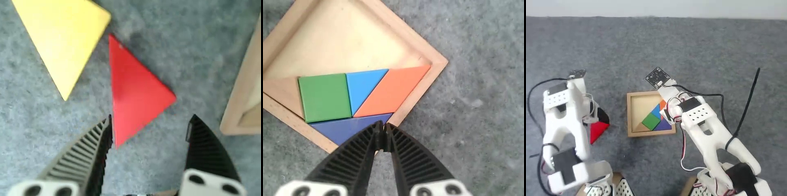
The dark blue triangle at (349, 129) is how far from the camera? 15.3cm
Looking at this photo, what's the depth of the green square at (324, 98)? 15.0cm
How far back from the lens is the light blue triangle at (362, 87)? 15.3cm
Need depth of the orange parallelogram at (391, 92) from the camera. 15.3cm
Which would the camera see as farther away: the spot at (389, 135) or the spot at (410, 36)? The spot at (410, 36)
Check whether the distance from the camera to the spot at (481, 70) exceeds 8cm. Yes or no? Yes
